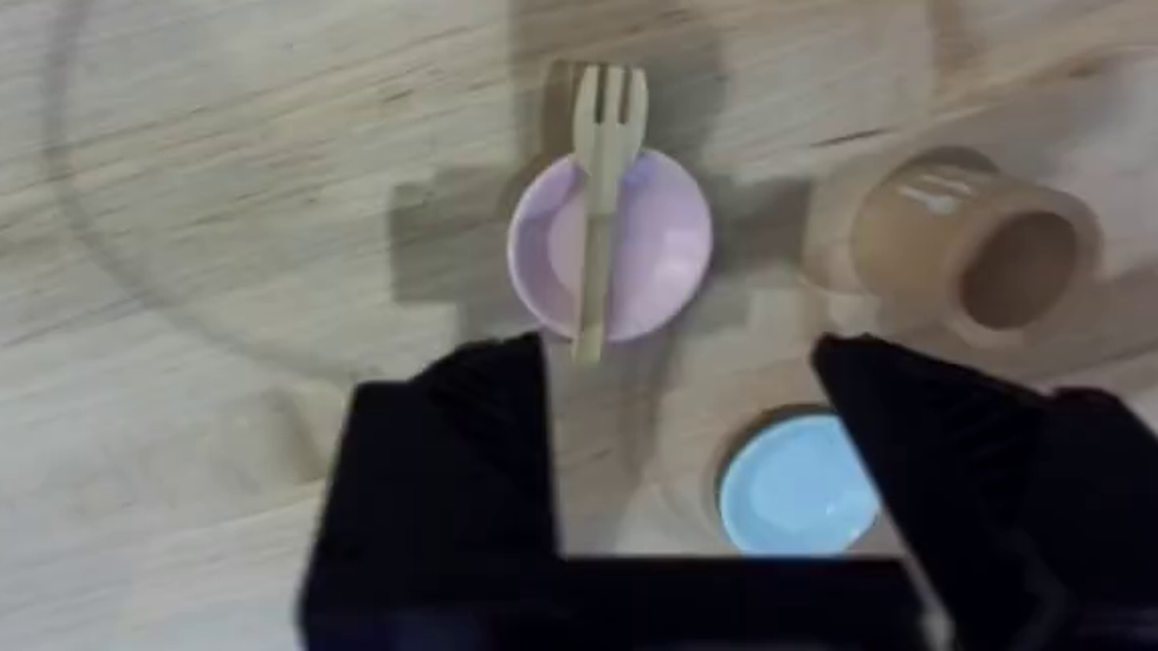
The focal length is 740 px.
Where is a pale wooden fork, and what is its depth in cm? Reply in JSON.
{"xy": [611, 110], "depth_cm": 25.7}
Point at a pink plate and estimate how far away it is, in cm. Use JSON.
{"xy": [665, 219], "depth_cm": 28.4}
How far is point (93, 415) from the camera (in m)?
0.295
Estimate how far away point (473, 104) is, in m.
0.267
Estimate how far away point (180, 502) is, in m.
0.313
